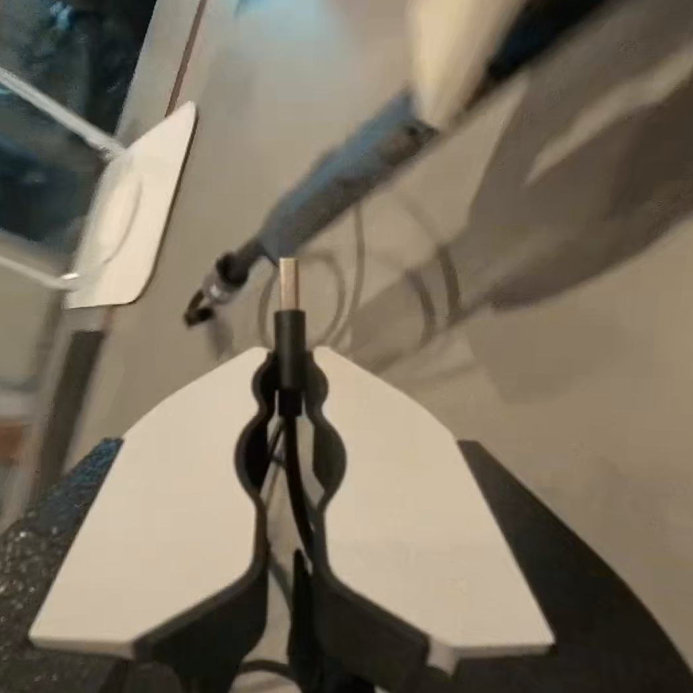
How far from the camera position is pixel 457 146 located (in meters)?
0.207

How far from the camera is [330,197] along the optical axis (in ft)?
0.472

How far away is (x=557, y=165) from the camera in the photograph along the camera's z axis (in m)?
0.175

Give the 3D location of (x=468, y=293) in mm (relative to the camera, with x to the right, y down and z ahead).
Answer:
(38, -16, 182)

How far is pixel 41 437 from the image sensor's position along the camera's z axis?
0.501 m

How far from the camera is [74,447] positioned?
0.419 metres

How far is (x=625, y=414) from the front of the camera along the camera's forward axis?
13.7 cm

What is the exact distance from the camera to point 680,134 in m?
0.152

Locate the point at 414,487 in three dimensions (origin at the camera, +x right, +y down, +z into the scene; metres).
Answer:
(0.010, 0.023, 0.086)

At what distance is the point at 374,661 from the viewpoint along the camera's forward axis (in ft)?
0.223

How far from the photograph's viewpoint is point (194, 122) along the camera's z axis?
41.0cm

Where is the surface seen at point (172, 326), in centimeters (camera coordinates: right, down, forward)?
(-11.9, -1.1, 34.4)
